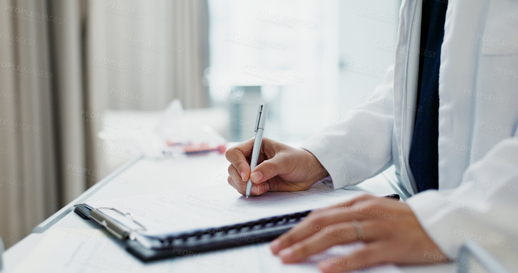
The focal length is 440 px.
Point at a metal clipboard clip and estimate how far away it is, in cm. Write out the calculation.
Pixel: (115, 223)
Opposite edges: (90, 211), (145, 230)
Size in the image = sqrt((145 - 90)**2 + (230 - 211)**2) = 58 px
Physical size ~ 5.8 cm
Depth = focal length * physical size / size in the image = 440 * 5.8 / 58 = 44.0 cm
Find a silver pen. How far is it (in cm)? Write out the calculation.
Pixel: (257, 141)
Opposite edges: (246, 197), (264, 104)
Size in the image = sqrt((264 - 246)**2 + (197 - 104)**2) = 95 px
Physical size ~ 12.3 cm
Depth = focal length * physical size / size in the image = 440 * 12.3 / 95 = 57.0 cm
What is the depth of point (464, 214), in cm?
37.6
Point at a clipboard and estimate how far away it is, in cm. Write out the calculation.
Pixel: (189, 236)
Opposite edges: (73, 210), (303, 218)
Size in the image = sqrt((303 - 73)**2 + (218 - 210)**2) = 230 px
Physical size ~ 21.9 cm
Depth = focal length * physical size / size in the image = 440 * 21.9 / 230 = 41.9 cm
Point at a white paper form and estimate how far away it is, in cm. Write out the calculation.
Pixel: (219, 205)
Opposite edges: (88, 203), (360, 193)
Size in the image = sqrt((360 - 88)**2 + (203 - 193)**2) = 272 px
Physical size ~ 30.8 cm
Depth = focal length * physical size / size in the image = 440 * 30.8 / 272 = 49.8 cm
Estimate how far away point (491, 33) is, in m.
0.483
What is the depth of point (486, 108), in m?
0.475
